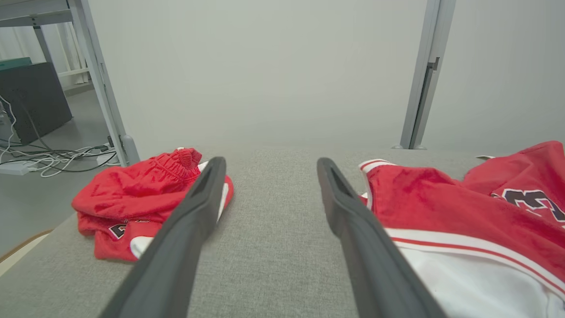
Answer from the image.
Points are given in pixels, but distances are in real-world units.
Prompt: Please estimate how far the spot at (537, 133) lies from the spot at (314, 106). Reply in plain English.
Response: Roughly 64.6 centimetres in a straight line.

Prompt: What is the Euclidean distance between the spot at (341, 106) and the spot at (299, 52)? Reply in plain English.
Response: Roughly 19.9 centimetres in a straight line.

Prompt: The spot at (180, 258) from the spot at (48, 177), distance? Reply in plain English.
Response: roughly 149.9 centimetres

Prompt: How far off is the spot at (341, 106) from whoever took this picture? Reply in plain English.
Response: That's 71.1 centimetres.

